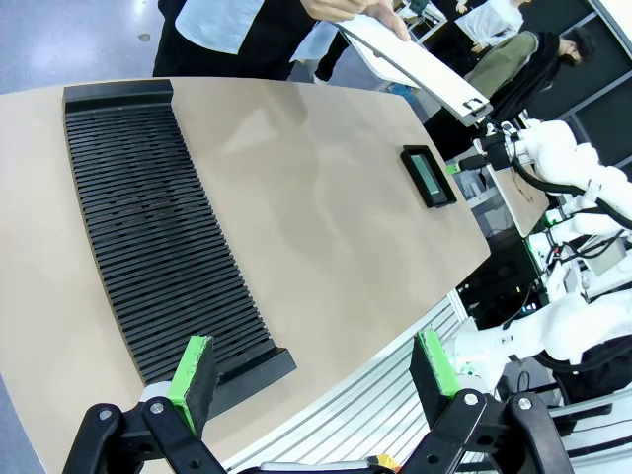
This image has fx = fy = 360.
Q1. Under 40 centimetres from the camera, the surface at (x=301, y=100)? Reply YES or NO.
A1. NO.

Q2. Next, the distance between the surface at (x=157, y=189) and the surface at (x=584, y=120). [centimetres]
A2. 463.5 centimetres.

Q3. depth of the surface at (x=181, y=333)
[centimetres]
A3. 39.8 centimetres.

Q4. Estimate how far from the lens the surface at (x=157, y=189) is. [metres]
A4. 0.453 metres.

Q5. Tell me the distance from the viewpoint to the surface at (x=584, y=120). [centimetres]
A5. 325.3 centimetres.

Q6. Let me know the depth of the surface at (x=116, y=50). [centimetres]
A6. 150.0 centimetres.

